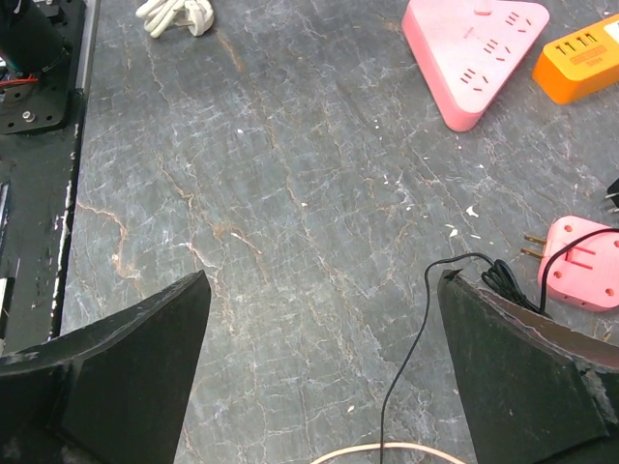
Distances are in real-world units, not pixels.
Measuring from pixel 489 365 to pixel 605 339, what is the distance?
239 mm

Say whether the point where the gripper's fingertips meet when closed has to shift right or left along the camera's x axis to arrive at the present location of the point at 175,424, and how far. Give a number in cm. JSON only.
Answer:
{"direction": "left", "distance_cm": 4.2}

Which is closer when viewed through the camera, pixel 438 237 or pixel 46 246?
pixel 438 237

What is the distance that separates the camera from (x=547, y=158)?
1.160 ft

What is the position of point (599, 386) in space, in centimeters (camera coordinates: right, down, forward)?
(4.3, 2.3, 6.0)

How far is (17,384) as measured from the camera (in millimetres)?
59

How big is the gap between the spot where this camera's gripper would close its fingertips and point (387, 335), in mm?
180

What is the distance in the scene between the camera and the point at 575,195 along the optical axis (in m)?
0.336

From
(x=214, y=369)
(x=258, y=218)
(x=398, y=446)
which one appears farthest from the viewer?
(x=258, y=218)

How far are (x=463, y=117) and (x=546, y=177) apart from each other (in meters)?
0.087

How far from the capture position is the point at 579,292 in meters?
0.288

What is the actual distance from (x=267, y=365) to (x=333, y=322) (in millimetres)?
59

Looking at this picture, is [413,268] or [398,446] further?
[413,268]

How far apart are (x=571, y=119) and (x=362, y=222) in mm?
215

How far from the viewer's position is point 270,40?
0.455m

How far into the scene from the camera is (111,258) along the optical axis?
0.368 metres

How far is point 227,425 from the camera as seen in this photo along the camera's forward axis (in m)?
0.300

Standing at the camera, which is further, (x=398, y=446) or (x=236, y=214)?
(x=236, y=214)

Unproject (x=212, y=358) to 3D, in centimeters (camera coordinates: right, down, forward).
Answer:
(-7.4, 9.6, 32.1)

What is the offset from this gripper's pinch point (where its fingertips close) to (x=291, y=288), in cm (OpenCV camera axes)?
(-1.9, 2.8, 18.6)

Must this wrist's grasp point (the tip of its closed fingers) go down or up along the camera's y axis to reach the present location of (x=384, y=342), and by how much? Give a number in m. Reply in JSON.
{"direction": "down", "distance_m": 0.065}

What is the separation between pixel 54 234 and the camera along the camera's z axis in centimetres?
38.6

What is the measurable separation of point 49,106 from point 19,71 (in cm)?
5.5

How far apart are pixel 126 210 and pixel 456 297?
337mm

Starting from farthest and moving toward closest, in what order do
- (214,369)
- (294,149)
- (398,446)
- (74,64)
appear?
(74,64) > (294,149) > (214,369) > (398,446)

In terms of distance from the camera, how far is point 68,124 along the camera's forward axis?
439 mm

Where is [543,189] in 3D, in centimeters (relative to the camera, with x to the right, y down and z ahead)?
(19.7, -3.5, 34.2)
